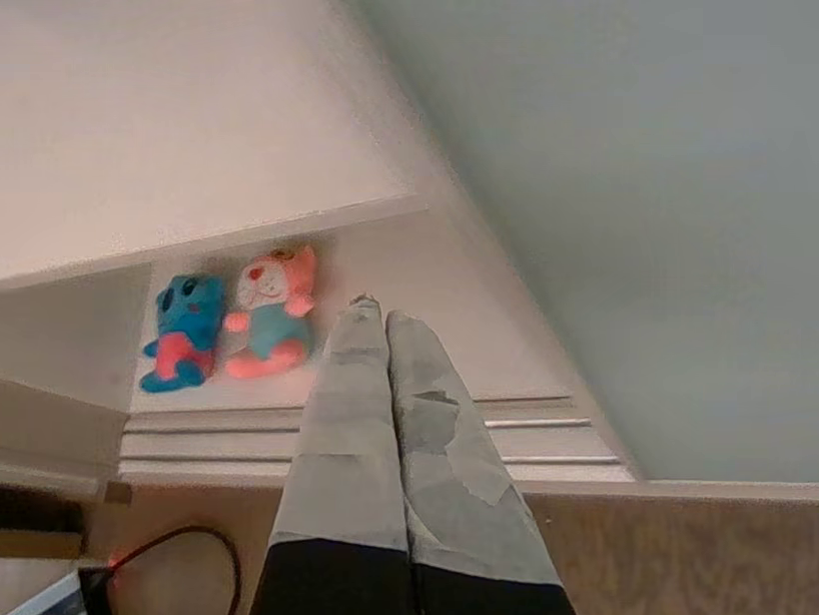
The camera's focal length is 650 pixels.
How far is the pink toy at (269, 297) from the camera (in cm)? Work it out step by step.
Physical size ≈ 16.9 cm
Edges: (266, 375), (272, 252)
Apparent size = sqrt((272 - 266)^2 + (375 - 252)^2) = 123 px
Distance from the camera = focal length * physical size / apparent size = 650 * 16.9 / 123 = 89.3 cm
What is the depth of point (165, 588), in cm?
101.4
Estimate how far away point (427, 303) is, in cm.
84.6
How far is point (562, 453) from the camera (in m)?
0.731
